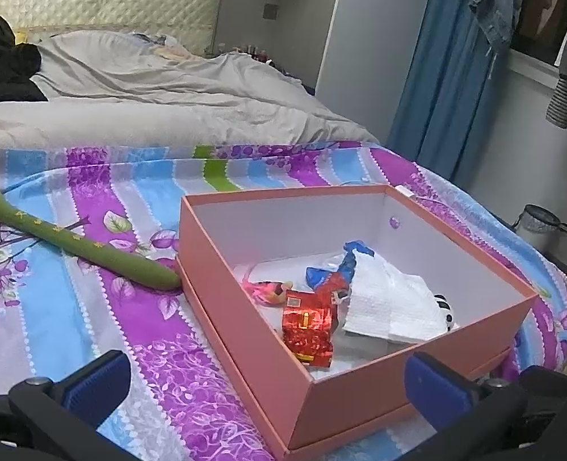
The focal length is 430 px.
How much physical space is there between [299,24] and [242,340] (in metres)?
2.162

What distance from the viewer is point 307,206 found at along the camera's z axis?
0.607 m

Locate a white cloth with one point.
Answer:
[389, 297]

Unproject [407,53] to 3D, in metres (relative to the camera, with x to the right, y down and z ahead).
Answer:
(0.770, -1.103, 2.398)

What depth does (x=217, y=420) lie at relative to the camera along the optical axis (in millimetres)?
358

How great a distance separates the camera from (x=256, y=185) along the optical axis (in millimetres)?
823

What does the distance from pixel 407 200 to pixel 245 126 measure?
50.1 cm

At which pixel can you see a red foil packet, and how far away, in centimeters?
(307, 331), 45.8 centimeters

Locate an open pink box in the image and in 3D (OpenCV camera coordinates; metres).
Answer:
(242, 320), at (-0.036, 0.079, 0.369)

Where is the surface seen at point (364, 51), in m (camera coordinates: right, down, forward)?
(0.451, -0.994, 2.183)

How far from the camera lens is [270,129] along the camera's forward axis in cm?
102.5

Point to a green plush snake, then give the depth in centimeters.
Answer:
[54, 235], 53.4 centimeters

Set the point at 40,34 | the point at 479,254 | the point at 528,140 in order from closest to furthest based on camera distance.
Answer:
the point at 479,254
the point at 40,34
the point at 528,140

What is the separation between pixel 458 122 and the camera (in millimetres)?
2304

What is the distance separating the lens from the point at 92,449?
6.1 cm

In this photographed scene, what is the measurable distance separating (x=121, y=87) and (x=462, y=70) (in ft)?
6.390

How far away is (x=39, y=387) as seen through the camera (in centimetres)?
8.1

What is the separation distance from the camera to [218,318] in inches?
16.79

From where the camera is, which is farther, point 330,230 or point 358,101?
point 358,101

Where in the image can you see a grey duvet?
(111, 92)

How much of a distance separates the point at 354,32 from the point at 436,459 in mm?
2320
